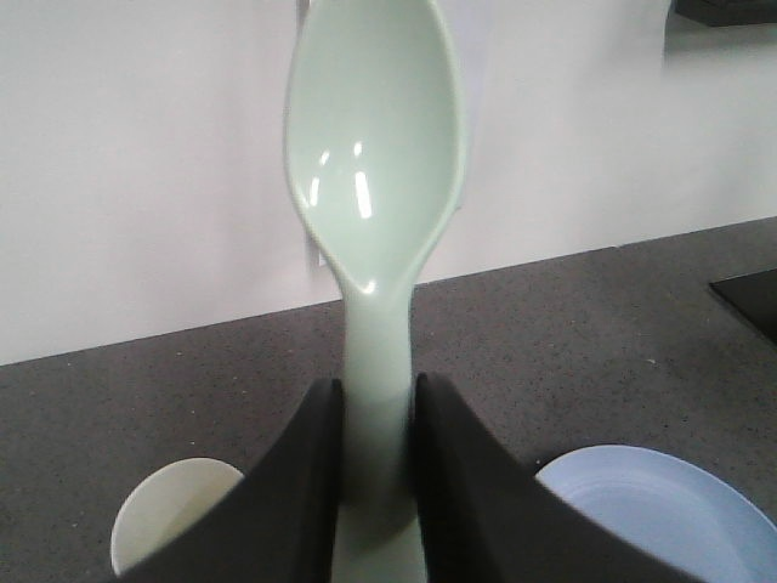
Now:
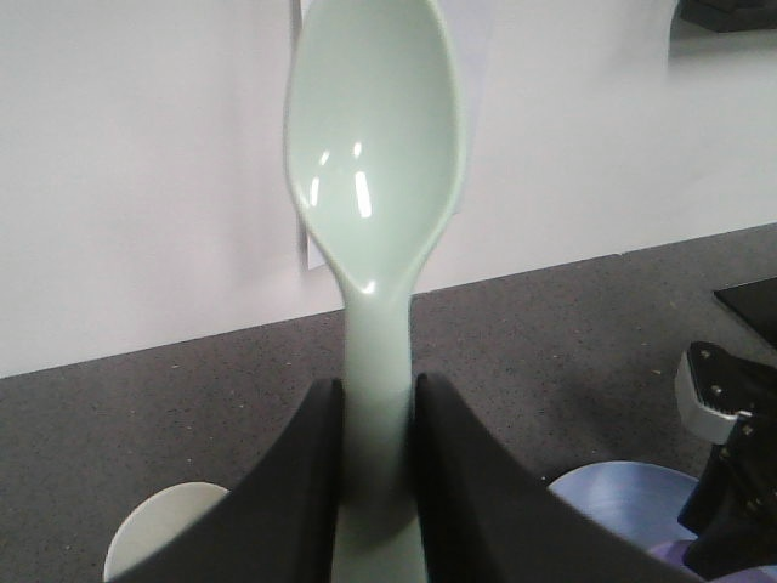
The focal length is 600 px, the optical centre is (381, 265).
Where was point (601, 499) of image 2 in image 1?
[593, 481]
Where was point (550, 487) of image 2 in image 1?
[543, 471]
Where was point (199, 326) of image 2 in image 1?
[203, 314]
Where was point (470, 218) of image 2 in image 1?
[469, 210]
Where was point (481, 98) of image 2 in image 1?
[479, 92]
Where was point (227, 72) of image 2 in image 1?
[231, 64]
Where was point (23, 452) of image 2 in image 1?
[31, 434]
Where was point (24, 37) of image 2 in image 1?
[35, 29]
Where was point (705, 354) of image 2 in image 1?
moved
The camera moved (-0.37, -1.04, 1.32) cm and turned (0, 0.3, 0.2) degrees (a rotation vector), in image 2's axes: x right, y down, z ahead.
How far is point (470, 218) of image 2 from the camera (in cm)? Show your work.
Match in image 1: (469, 210)
Lens distortion: small
With the camera's turn undone = (469, 210) rotated by (0, -0.3, -0.2) degrees = (466, 210)
Parallax in y = 210 − 218 = -8 px, too small to triangulate
Depth by eye ≈ 68.6 cm
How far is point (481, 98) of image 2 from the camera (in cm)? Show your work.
Match in image 1: (479, 92)
Lens distortion: small
With the camera's turn undone = (479, 92) rotated by (0, -0.3, -0.2) degrees = (475, 92)
Parallax in x = 475 − 481 = -6 px, too small to triangulate
Depth by eye ≈ 60.3 cm
